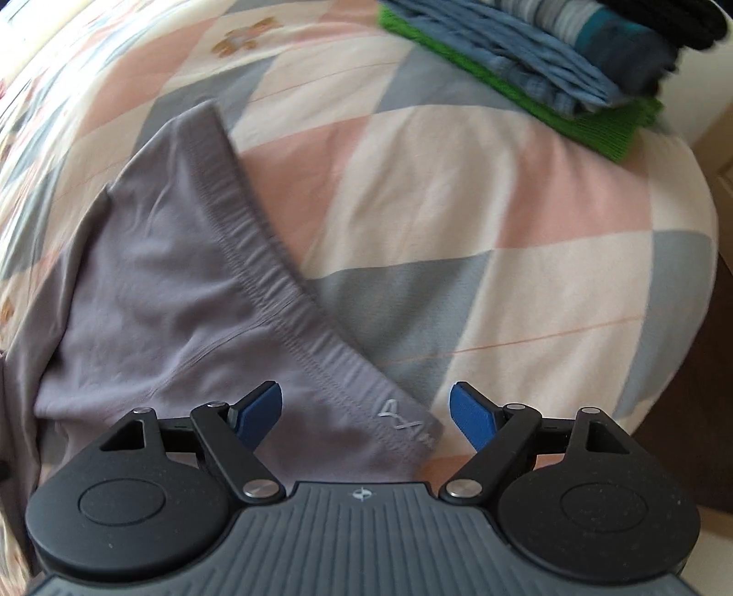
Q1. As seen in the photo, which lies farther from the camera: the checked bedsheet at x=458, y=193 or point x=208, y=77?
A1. point x=208, y=77

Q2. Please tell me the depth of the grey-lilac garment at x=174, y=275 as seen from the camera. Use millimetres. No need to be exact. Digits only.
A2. 204

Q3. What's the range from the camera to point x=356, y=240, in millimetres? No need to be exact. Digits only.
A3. 217

